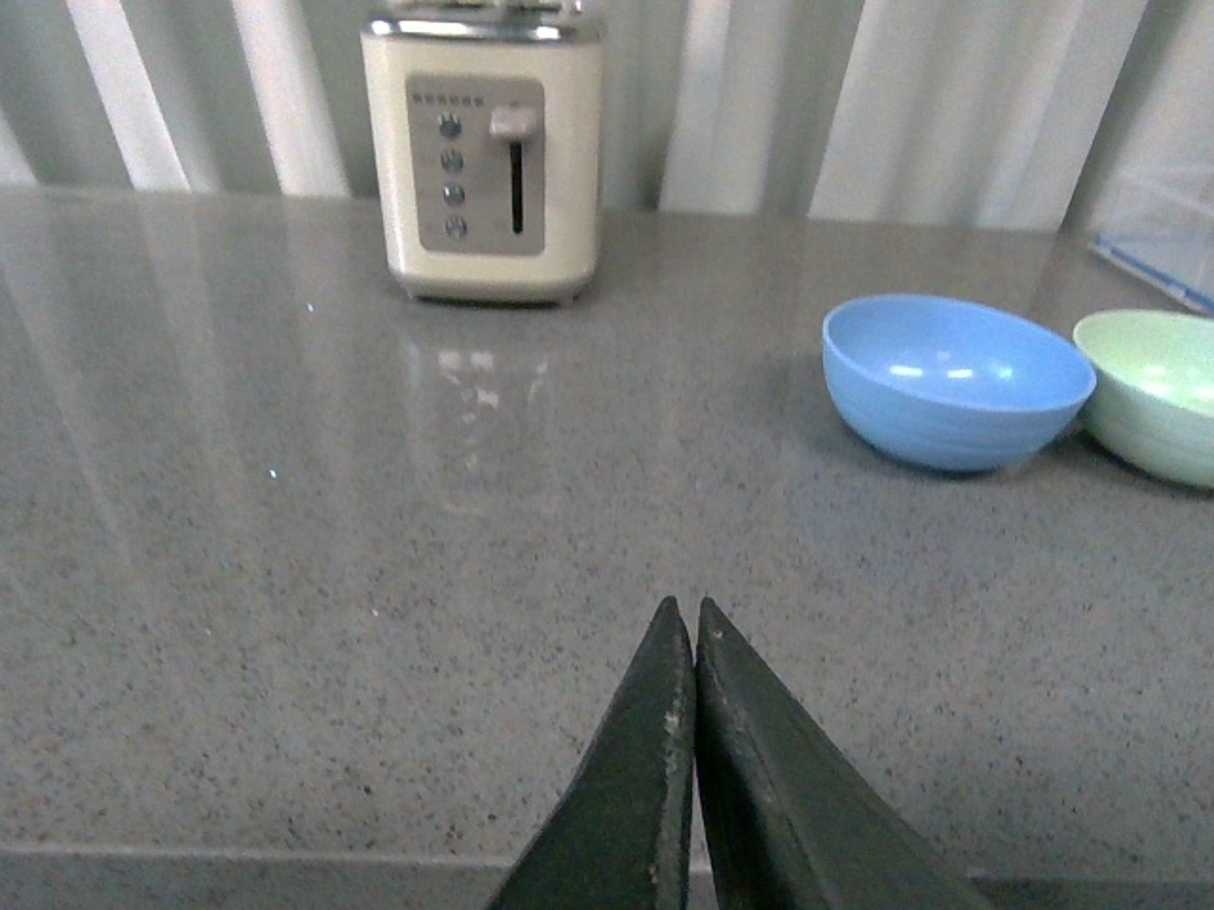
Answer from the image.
| depth reading for the green bowl at (1148, 412) | 0.365m |
| depth reading for the blue bowl at (951, 383) | 0.436m |
| the blue bowl at (951, 383) span across | 0.116m |
